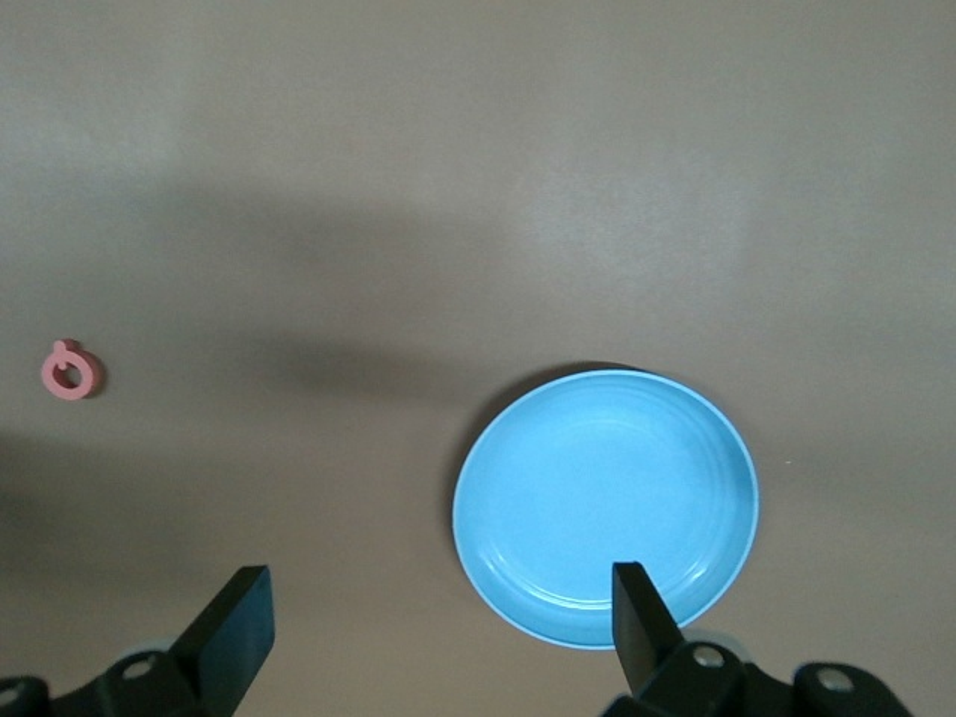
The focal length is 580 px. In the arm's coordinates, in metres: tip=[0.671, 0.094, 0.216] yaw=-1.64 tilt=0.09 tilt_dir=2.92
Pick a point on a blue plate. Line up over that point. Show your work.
Blue plate: at (605, 510)
Going straight down, the gripper lands at: (465, 382)
Gap right in the picture ~ 0.093 m
Gap up in the picture ~ -0.090 m
Picture right, in the arm's axes = (cos(yaw), sin(yaw)) = (cos(-1.64), sin(-1.64)) = (-0.069, -0.998)
Picture up, in the arm's axes = (-sin(yaw), cos(yaw)) = (0.998, -0.069)
Move = gap right * picture right + gap up * picture up = 0.093 * (-0.069, -0.998) + (-0.090) * (0.998, -0.069) = (-0.096, -0.087) m
Goal = tip + move = (0.671, 0.094) + (-0.096, -0.087) = (0.575, 0.007) m
Distance to move = sqrt((-0.096)**2 + (-0.087)**2) = 0.130 m
Lined up to begin with (within 0.02 m)? 0.130 >= 0.02, so no
